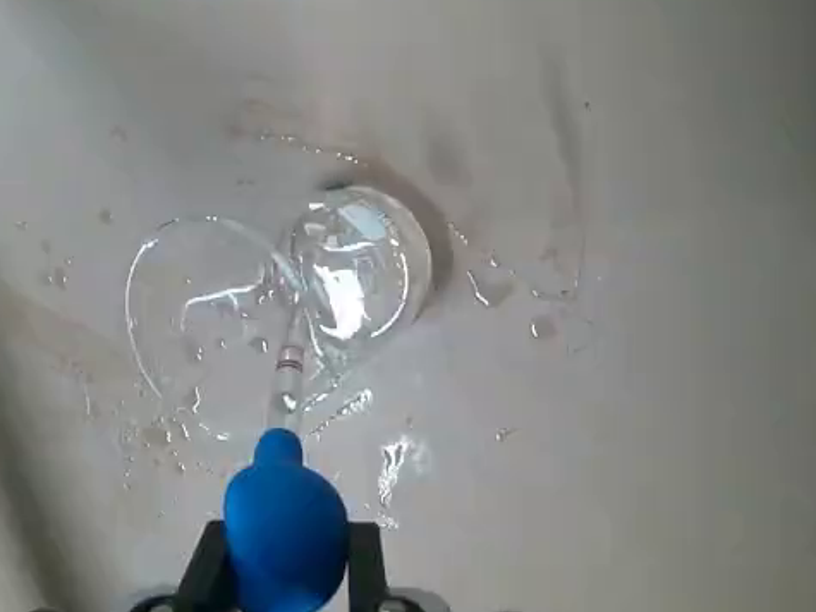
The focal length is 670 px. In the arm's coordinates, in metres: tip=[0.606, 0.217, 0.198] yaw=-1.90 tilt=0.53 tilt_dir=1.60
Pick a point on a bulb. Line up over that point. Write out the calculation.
Bulb: pixel (286, 533)
Spot straight below the gripper: (514, 327)
Gap right in the image ≈ 0.007 m, ignoring height (the point only appears left of the landing spot because of the viewpoint)
Gap up in the image ≈ 0.017 m, ignoring height (the point only appears below the landing spot because of the viewpoint)
Image right, in the arm's axes = (cos(yaw), sin(yaw)) = (cos(-1.90), sin(-1.90)) = (-0.323, -0.946)
Image up, in the arm's axes = (-sin(yaw), cos(yaw)) = (0.946, -0.323)
Move = gap right · image right + gap up · image up = 0.007 · (-0.323, -0.946) + 0.017 · (0.946, -0.323) = (0.014, -0.012) m
Goal = tip + move = (0.606, 0.217) + (0.014, -0.012) = (0.620, 0.205) m
Distance to move = √(0.014² + (-0.012)²) = 0.018 m
Lined up to begin with (within 0.02 m)? 0.018 < 0.02, so yes
